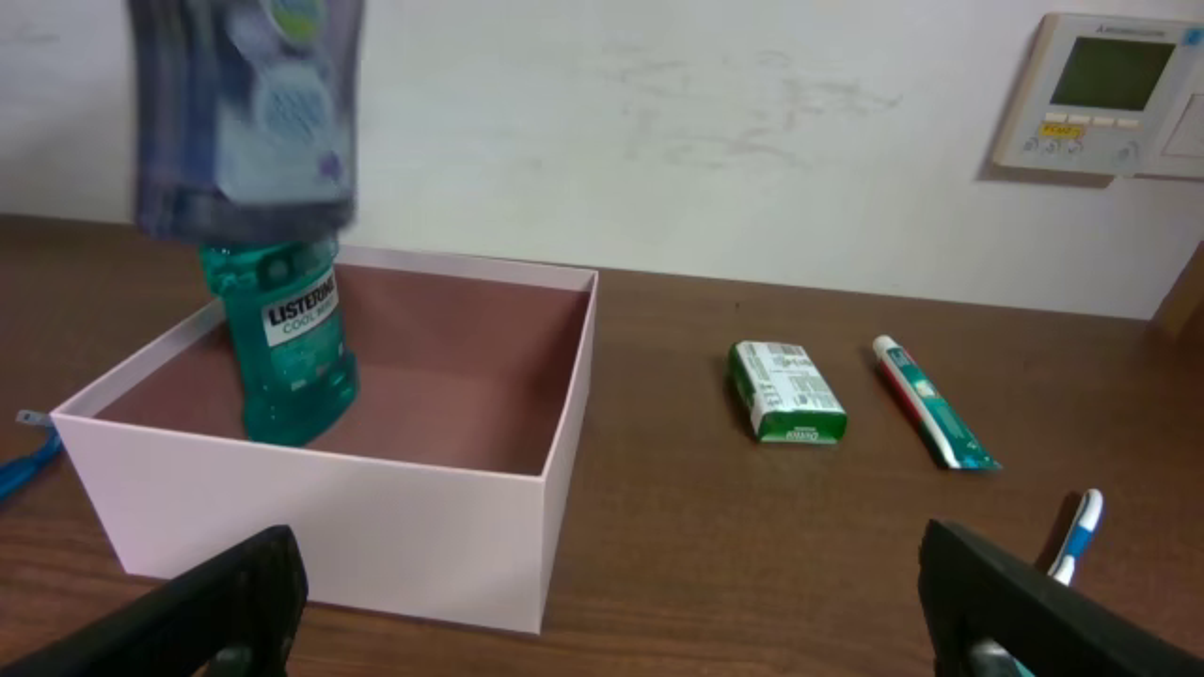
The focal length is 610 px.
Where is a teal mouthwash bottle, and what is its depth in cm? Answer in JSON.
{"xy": [273, 284], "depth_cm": 29.9}
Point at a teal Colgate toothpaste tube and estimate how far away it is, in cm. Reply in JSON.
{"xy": [954, 444], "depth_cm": 39.3}
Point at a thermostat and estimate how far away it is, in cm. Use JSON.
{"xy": [1101, 100], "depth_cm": 51.1}
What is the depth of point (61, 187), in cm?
62.1
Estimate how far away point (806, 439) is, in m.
0.395
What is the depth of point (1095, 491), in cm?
36.3
